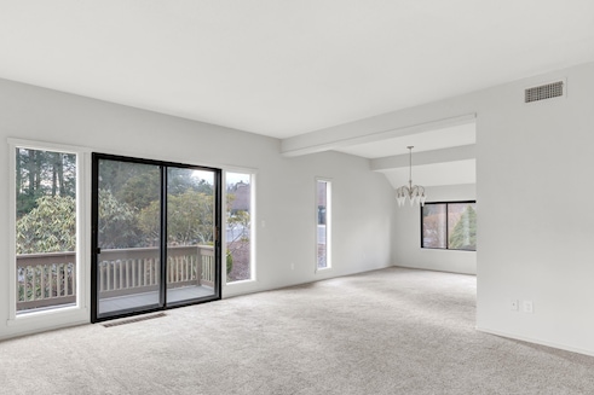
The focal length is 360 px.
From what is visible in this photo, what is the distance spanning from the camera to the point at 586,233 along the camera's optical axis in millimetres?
3637

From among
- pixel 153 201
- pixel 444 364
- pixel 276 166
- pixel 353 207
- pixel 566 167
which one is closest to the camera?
pixel 444 364

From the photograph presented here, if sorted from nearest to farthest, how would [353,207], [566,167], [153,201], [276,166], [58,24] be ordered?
1. [58,24]
2. [566,167]
3. [153,201]
4. [276,166]
5. [353,207]

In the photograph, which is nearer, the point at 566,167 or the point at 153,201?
the point at 566,167

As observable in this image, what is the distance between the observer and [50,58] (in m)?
3.21

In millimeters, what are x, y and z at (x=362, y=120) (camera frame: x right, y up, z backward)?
(922, 1106, -5421)

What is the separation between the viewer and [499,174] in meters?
4.18

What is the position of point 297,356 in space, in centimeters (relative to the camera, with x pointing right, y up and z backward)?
(-1, -147, -327)

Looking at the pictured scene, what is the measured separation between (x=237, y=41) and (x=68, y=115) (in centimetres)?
243

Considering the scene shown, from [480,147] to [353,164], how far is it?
4264 mm

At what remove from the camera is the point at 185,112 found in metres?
4.95

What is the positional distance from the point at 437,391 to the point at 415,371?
36 cm

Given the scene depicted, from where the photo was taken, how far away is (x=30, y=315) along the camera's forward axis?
145 inches

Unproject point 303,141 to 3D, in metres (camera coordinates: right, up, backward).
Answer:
(0.08, 0.94, -6.31)

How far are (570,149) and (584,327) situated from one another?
1.71 m

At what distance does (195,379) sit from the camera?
2735mm

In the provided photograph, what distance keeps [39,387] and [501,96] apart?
5100mm

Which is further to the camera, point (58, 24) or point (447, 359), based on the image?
point (447, 359)

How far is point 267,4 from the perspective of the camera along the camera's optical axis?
251 centimetres

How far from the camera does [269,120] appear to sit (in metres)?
5.41

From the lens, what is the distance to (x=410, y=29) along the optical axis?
2.94m

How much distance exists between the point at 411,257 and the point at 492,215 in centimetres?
557

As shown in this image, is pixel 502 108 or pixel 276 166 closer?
pixel 502 108
